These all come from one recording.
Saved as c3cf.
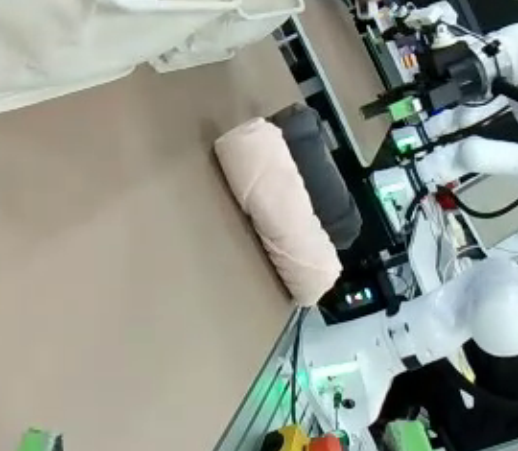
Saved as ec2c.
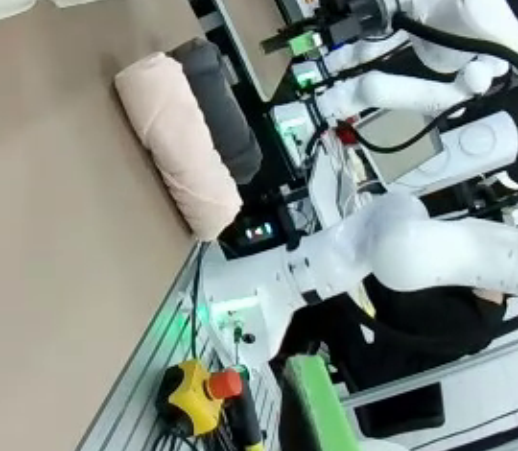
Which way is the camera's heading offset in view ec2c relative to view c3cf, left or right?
right

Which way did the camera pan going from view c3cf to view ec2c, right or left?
right

